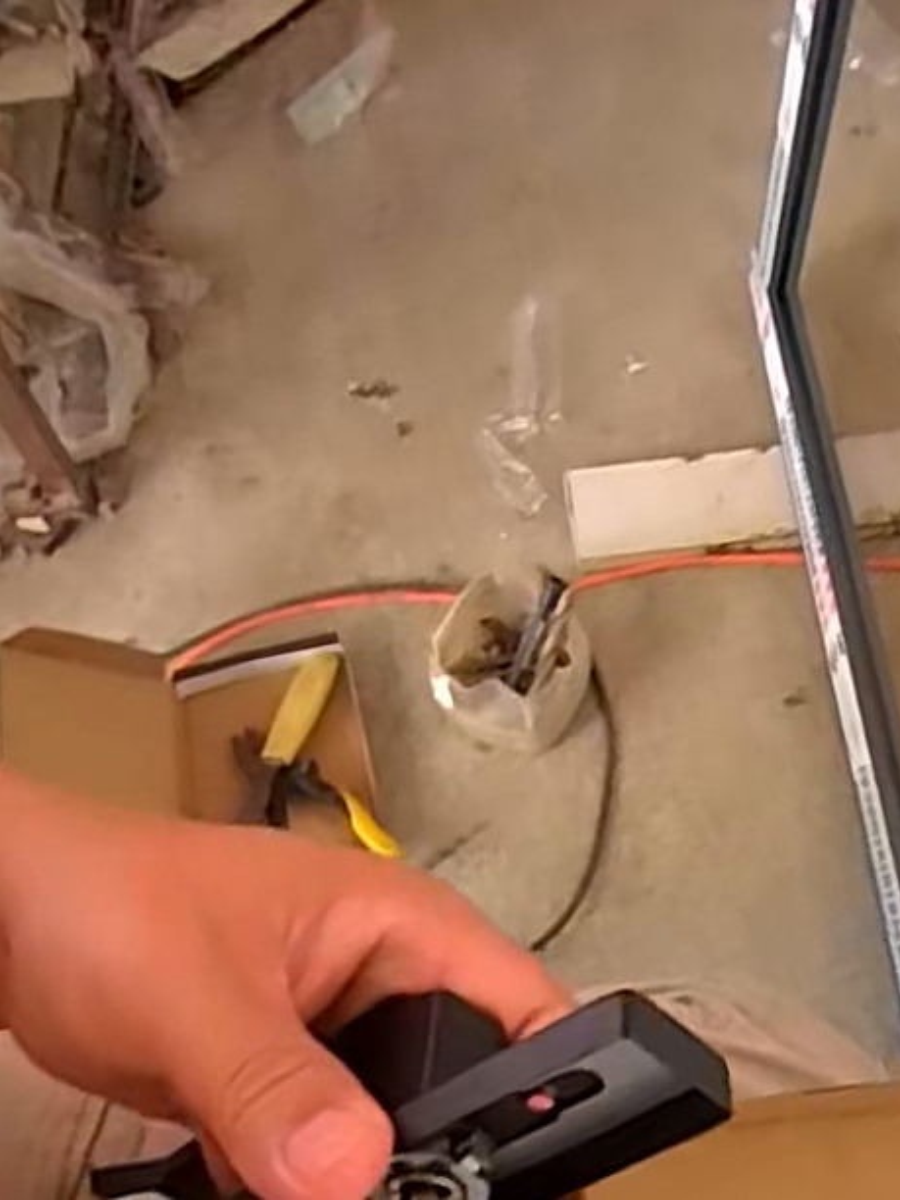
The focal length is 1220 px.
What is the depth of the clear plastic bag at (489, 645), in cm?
99.5
